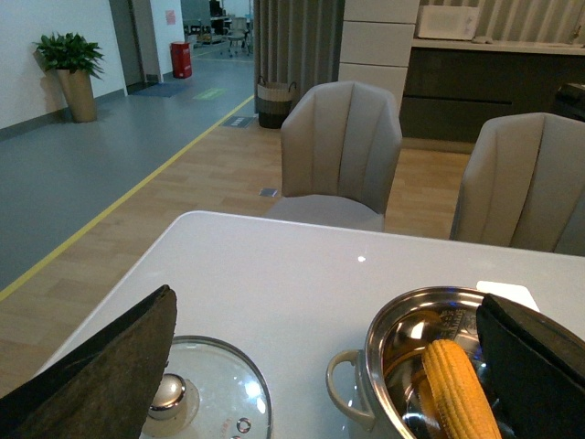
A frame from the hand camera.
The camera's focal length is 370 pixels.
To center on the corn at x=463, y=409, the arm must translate right.
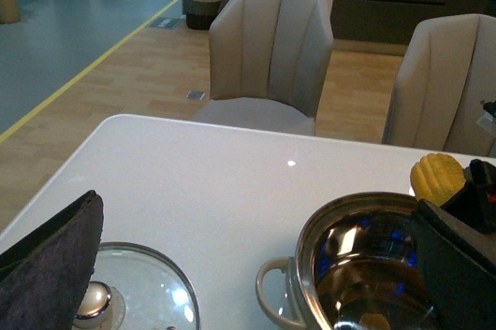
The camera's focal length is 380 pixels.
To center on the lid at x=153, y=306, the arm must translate left.
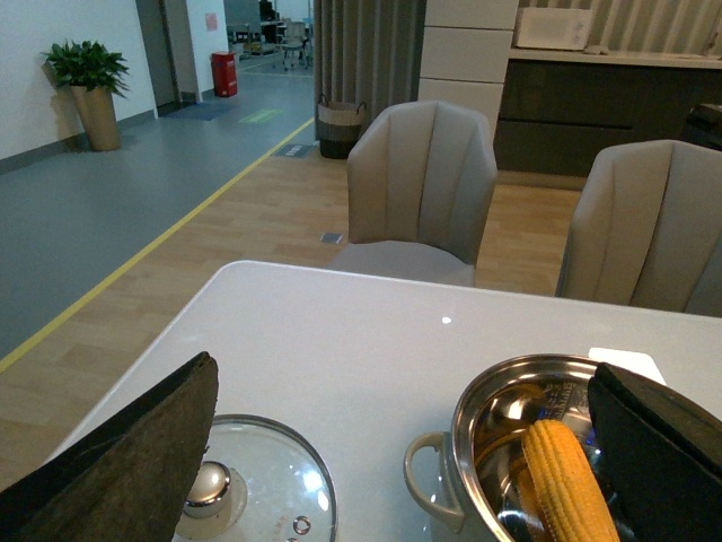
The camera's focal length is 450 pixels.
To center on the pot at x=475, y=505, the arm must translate right.
